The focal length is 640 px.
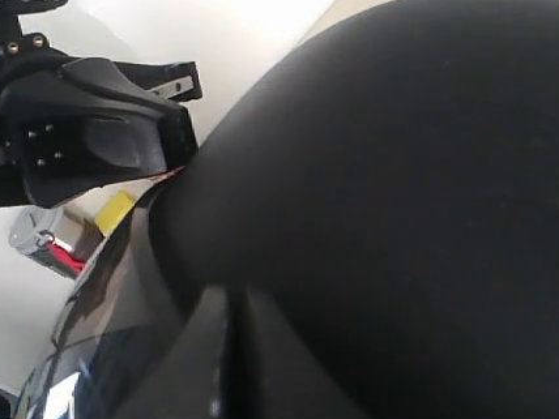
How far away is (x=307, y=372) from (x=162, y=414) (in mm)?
21

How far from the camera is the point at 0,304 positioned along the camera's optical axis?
3.299 feet

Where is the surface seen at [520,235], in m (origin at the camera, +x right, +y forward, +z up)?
(0.042, 0.118, -0.004)

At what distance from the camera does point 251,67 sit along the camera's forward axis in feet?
3.38

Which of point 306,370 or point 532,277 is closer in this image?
point 306,370

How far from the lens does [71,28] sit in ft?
2.85

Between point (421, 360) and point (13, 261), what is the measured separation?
985 millimetres

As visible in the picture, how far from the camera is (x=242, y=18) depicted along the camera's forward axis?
3.236 ft

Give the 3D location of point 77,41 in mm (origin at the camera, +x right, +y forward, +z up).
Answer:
(-285, 881, 238)

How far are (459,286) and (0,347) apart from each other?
3.456 feet

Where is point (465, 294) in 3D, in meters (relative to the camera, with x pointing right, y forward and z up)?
(0.032, 0.114, -0.014)

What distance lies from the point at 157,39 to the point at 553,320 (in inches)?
35.40

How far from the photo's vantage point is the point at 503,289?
0.11m

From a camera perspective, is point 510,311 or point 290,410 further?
point 510,311

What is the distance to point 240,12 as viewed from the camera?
0.98m

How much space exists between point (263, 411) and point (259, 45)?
0.98 m

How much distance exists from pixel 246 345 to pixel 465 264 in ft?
0.14

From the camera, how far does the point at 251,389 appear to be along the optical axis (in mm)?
88

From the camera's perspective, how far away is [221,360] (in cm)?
9.0

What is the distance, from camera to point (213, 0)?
949 mm
